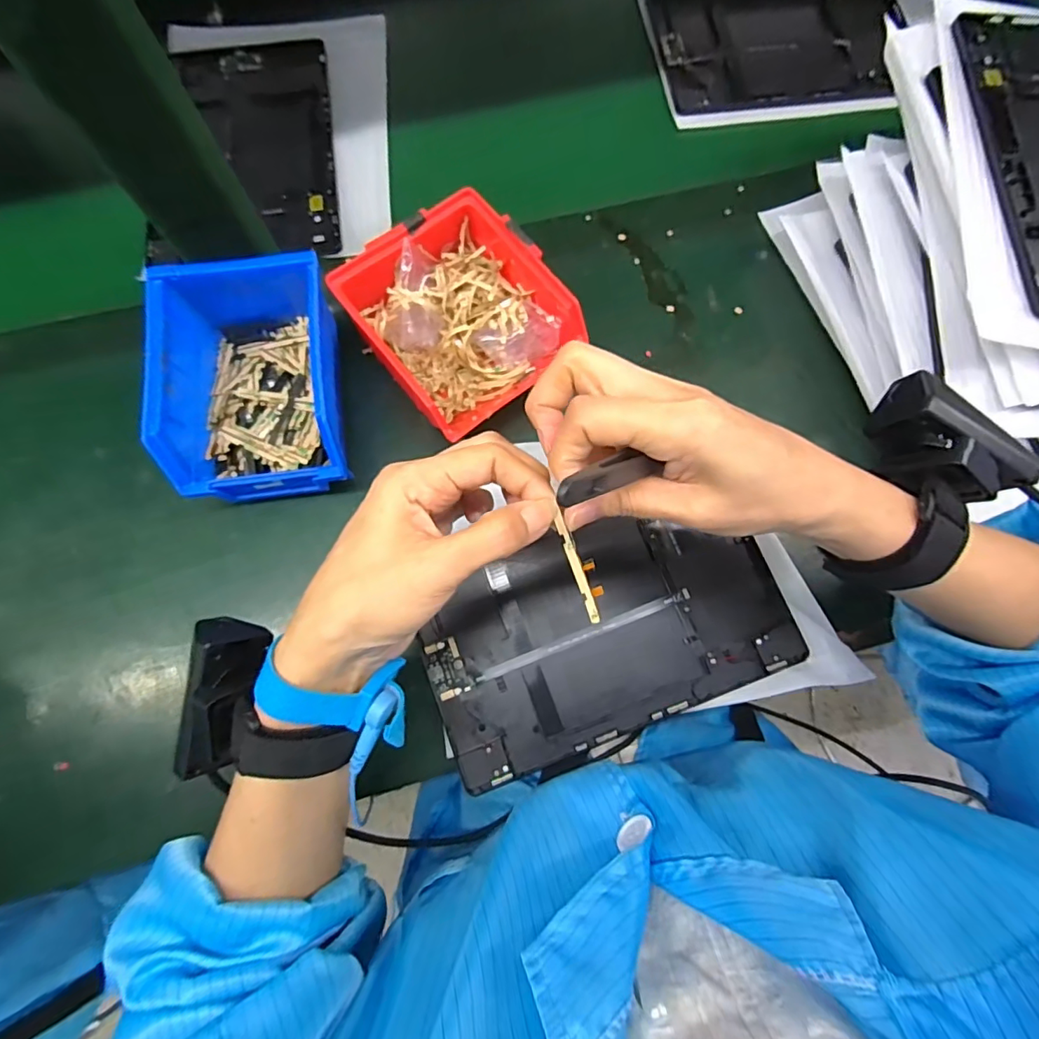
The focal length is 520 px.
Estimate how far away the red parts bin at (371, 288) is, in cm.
36.2
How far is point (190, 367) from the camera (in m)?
0.306
